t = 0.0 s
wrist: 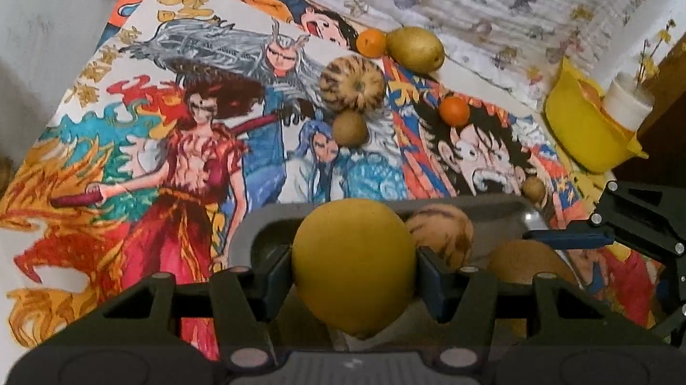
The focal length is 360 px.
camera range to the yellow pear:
13 centimeters.
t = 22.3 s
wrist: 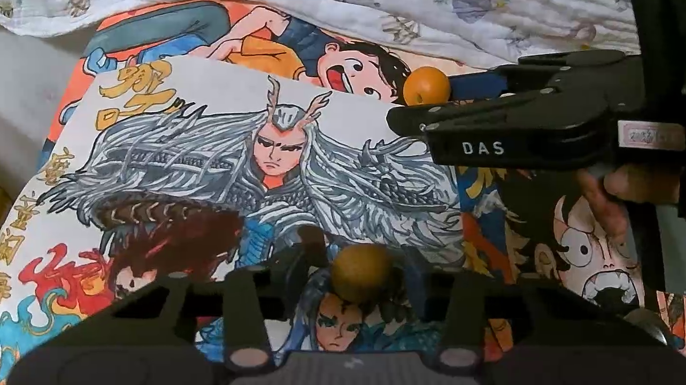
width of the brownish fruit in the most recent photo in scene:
3 centimeters.
